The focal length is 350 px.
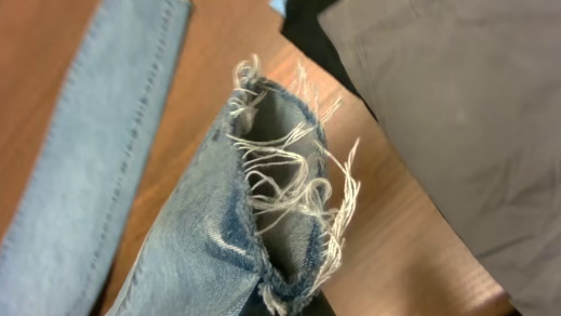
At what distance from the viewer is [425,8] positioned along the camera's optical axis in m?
0.32

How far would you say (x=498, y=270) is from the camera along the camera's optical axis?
333 millimetres

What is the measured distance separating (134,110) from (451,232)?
411 mm

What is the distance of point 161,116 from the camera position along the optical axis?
1.494ft

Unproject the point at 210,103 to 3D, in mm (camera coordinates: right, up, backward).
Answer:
(-86, 67, -434)

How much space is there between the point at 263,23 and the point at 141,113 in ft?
0.65

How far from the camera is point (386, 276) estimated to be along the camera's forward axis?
1.263ft

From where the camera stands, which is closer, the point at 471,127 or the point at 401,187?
the point at 471,127

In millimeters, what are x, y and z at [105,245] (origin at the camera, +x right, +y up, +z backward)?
(-248, -124, -498)

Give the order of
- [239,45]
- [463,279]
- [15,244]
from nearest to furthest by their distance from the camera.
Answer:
[463,279], [239,45], [15,244]

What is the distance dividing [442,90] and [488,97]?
0.132 ft

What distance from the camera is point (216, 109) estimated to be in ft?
1.42

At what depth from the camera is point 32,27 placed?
20.02 inches

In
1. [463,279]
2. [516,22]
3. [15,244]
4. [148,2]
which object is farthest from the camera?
[15,244]

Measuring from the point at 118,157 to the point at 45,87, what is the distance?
6.22 inches

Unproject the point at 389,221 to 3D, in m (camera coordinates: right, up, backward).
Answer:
(0.120, -0.069, -0.380)

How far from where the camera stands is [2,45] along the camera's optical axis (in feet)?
1.73

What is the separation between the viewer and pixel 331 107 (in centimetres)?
38.6

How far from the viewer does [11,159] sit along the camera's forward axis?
54.0 centimetres

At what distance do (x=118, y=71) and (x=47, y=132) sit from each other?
154 mm

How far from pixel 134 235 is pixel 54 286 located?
0.578ft

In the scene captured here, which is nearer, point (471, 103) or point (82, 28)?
point (471, 103)

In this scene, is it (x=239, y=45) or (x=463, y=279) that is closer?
(x=463, y=279)
